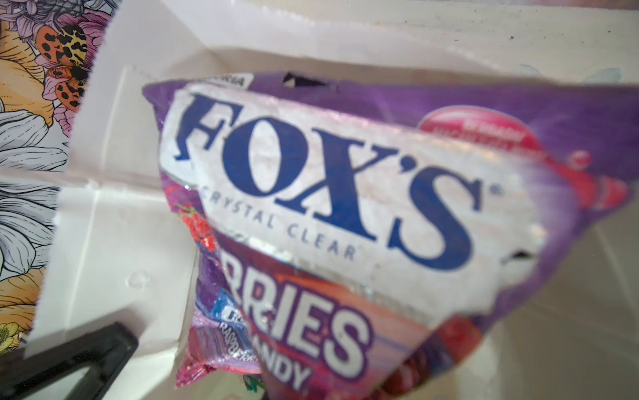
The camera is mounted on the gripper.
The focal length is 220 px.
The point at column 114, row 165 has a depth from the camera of 82 millimeters.
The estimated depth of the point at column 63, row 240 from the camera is 79 millimeters.
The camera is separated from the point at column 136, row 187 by 88 millimeters.
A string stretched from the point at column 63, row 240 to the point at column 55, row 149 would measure 606 millimeters.
